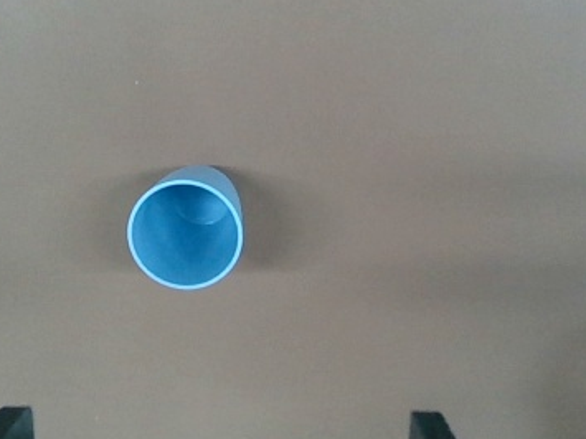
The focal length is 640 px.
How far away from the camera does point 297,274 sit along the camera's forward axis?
0.556 meters

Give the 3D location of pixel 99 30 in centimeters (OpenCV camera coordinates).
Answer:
(-15.2, -14.9, 49.2)

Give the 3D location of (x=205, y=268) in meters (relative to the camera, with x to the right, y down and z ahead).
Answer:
(-0.064, 0.035, 0.467)

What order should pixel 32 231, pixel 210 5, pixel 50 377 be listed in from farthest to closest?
pixel 50 377 > pixel 32 231 > pixel 210 5

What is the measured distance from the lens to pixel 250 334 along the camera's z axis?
0.572m

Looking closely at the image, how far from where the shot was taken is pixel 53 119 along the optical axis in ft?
1.680

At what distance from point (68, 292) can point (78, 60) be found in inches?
7.96

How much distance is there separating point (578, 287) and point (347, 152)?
0.777 ft

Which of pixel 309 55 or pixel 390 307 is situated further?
pixel 390 307

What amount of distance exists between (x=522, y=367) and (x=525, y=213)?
0.145m

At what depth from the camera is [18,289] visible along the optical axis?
1.823ft

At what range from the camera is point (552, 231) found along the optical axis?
549mm

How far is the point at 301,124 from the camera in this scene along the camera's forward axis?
51.7 cm

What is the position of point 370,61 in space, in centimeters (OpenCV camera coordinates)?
(6.1, -12.5, 50.4)

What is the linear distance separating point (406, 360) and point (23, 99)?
398mm

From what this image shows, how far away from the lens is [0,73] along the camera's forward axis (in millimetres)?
500

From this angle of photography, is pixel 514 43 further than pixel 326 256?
No

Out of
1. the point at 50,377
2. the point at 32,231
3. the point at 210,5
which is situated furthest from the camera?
the point at 50,377

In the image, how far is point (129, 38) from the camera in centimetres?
49.4

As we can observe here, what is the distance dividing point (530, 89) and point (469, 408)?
0.292m

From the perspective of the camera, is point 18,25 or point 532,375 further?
point 532,375

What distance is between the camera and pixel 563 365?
58.7 cm

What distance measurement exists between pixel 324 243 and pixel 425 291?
9.9cm
